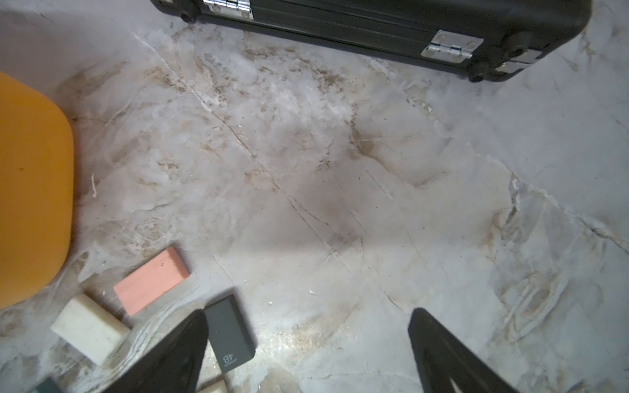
The true width of the pink eraser at (162,272) is 24 millimetres.
The white eraser at (84,324) is at a depth of 155 millimetres.
The span of the white eraser at (84,324) along its longest direction is 45 millimetres.
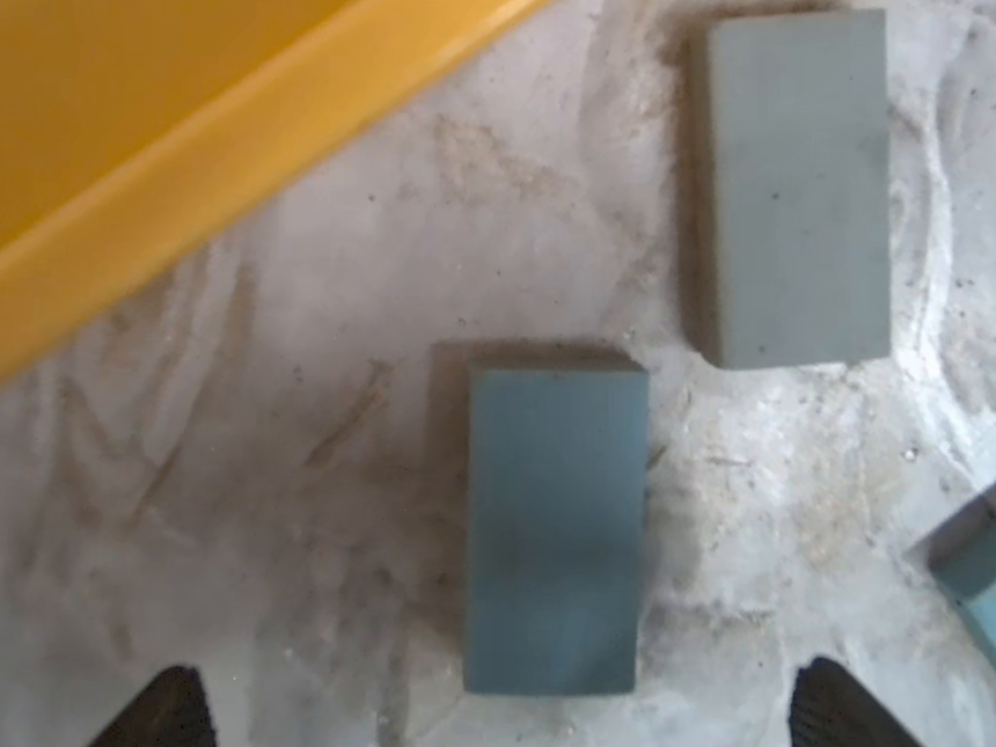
The true width of the grey-blue eraser at (557,423) is 24 millimetres.
The grey-blue eraser at (557,423) is at a depth of 106 millimetres.
The span of the grey-blue eraser at (557,423) along its longest direction is 43 millimetres.
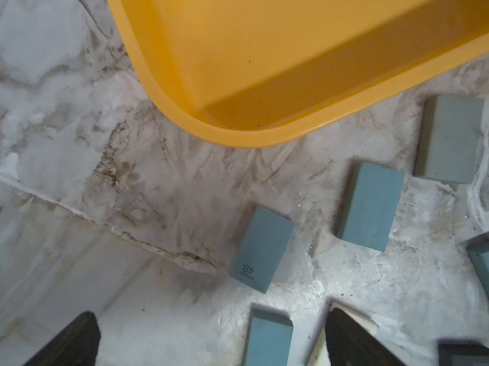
The true width of the blue eraser at (270,228) is 25 millimetres.
The blue eraser at (270,228) is at a depth of 145 millimetres.
The span of the blue-grey eraser at (377,183) along its longest direction is 43 millimetres.
